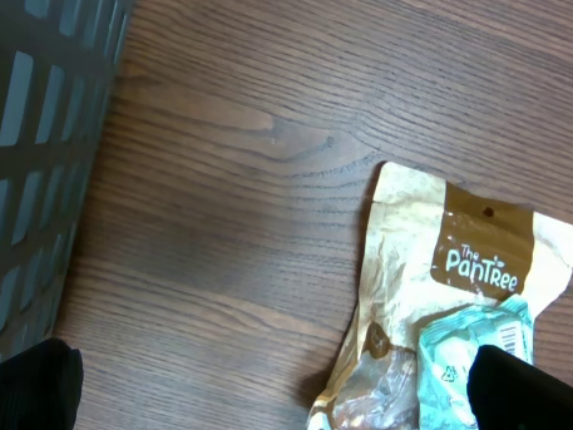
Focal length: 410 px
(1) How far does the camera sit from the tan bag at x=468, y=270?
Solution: 25.4 centimeters
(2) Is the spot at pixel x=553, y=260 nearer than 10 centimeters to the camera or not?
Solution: no
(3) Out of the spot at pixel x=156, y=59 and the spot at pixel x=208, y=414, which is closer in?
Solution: the spot at pixel x=156, y=59
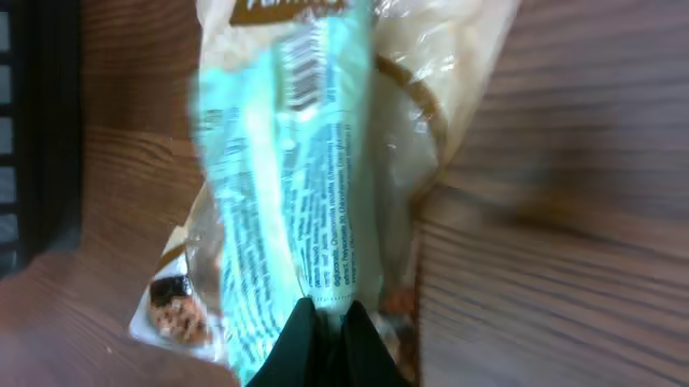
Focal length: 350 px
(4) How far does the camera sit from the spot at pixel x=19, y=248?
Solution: 27.7 centimeters
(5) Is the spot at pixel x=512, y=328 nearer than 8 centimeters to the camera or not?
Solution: no
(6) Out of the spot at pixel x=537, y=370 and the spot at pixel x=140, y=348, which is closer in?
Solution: the spot at pixel x=537, y=370
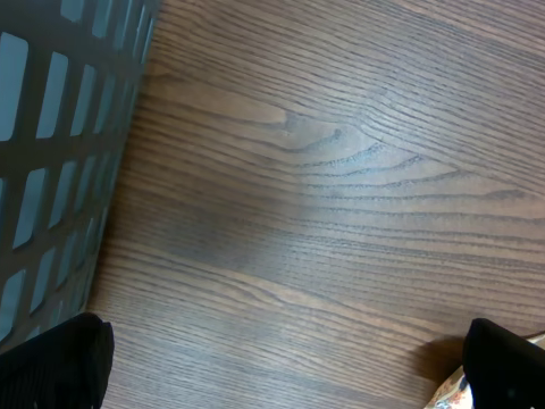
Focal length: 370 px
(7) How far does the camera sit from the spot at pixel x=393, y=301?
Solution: 28.4 centimeters
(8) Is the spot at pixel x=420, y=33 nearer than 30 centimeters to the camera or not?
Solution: yes
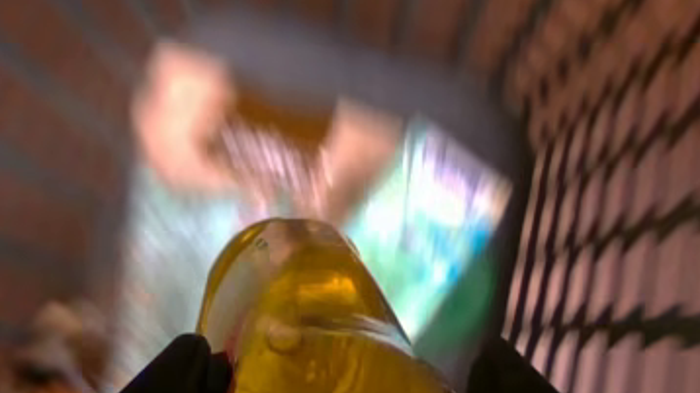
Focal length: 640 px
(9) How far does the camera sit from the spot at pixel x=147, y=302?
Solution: 30.7 centimeters
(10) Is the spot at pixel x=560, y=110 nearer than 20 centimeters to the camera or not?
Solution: no
